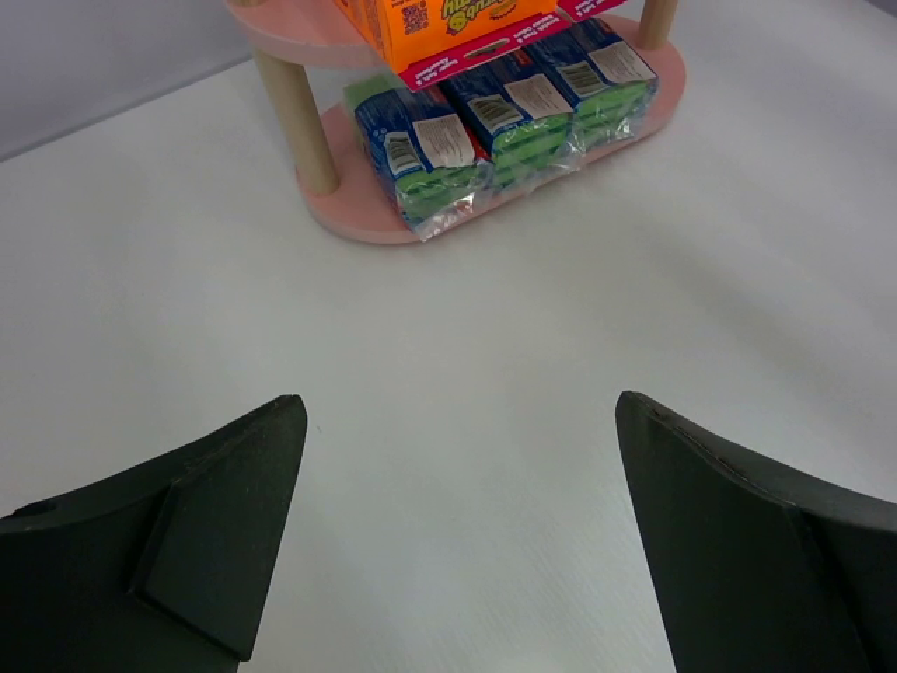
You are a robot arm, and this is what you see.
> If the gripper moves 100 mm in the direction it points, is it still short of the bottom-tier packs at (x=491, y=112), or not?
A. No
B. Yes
B
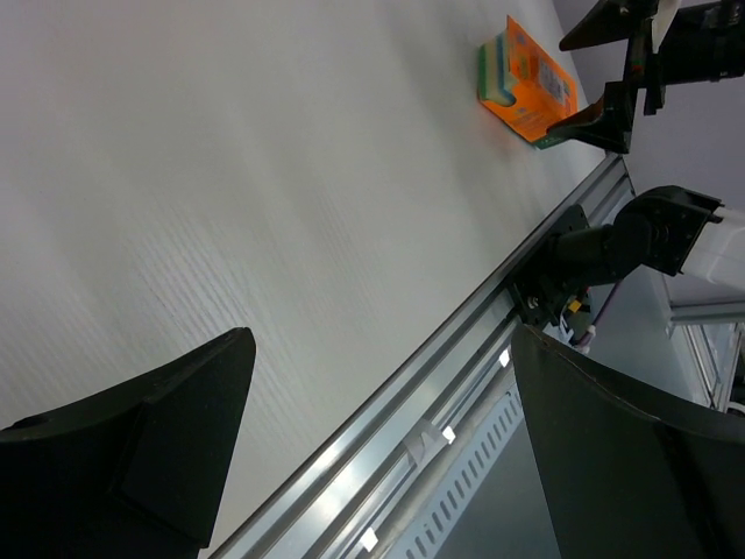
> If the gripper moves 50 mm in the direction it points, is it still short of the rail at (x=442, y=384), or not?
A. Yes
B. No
A
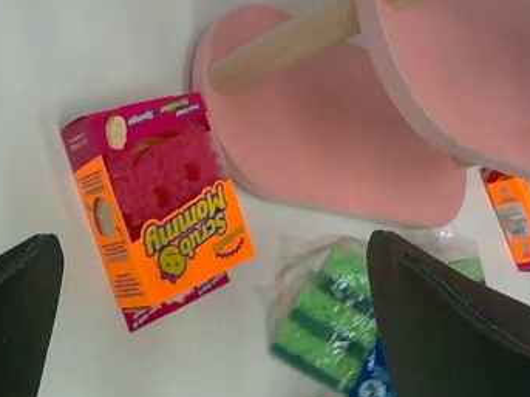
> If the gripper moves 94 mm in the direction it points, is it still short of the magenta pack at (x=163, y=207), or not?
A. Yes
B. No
A
